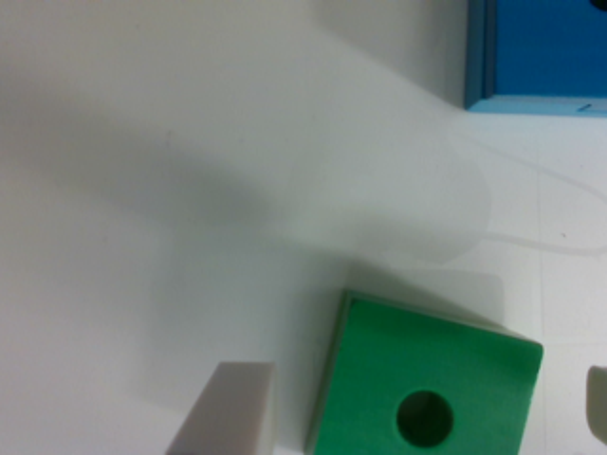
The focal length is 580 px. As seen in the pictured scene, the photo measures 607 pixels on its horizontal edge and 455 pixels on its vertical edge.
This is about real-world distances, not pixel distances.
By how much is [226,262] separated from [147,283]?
2.8 cm

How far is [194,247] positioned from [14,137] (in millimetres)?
71

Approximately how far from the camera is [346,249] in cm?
20.0

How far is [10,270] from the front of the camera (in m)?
0.20

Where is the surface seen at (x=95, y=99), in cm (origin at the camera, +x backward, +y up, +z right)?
(-19.8, 4.3, -7.1)

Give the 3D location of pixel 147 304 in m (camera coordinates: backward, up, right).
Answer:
(-0.198, -0.026, -0.054)

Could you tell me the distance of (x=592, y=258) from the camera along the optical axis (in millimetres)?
201

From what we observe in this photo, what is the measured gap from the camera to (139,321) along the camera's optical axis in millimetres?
198

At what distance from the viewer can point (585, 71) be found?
0.17m

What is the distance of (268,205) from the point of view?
0.653ft

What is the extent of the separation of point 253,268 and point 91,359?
6.2 centimetres

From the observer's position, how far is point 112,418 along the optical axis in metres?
0.20

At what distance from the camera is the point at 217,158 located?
19.9 cm

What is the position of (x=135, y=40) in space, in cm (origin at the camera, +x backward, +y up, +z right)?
(-19.9, 6.3, -5.7)

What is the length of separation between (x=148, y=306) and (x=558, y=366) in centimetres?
14.1

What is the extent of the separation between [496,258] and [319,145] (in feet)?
0.24

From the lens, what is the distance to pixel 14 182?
197 millimetres

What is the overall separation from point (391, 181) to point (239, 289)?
0.06m
